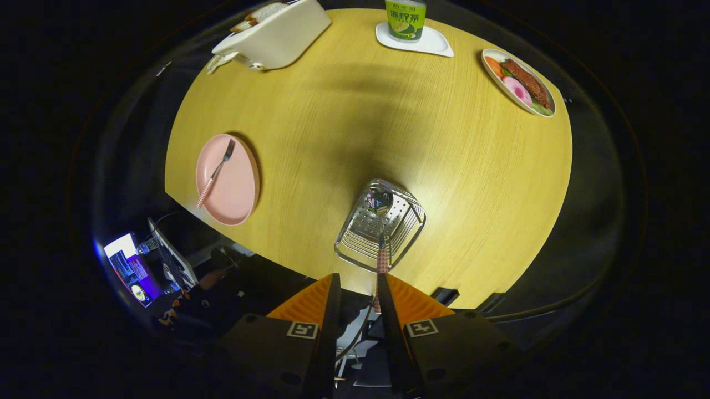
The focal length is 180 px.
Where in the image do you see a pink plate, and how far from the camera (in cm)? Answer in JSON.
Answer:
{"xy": [237, 193], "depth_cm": 30.8}

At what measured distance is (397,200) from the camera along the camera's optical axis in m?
0.255

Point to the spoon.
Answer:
(380,207)

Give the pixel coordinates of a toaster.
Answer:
[278, 34]

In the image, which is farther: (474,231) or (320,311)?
(474,231)

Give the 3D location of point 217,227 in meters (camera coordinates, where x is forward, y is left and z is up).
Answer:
(0.361, 0.363, -0.060)

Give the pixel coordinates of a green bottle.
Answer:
(406, 19)

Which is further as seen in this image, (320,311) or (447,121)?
(447,121)

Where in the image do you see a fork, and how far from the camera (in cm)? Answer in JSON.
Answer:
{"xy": [213, 177], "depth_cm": 30.4}

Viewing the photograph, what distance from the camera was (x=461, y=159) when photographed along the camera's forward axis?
8.88 inches

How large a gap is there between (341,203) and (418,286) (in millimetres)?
228

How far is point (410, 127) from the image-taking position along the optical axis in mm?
228

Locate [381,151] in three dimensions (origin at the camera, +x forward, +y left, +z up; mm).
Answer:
(246, -33, 91)

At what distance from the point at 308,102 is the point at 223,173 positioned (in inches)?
9.63

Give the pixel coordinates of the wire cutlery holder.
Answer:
(360, 235)

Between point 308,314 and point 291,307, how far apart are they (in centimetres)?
1.4

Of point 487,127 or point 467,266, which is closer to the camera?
point 487,127

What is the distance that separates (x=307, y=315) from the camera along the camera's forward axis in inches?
3.17

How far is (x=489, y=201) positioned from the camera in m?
0.234

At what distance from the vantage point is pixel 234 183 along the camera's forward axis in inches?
11.96

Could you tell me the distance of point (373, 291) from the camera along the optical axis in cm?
32.4

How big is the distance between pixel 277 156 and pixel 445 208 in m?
0.288

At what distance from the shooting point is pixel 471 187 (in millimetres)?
234
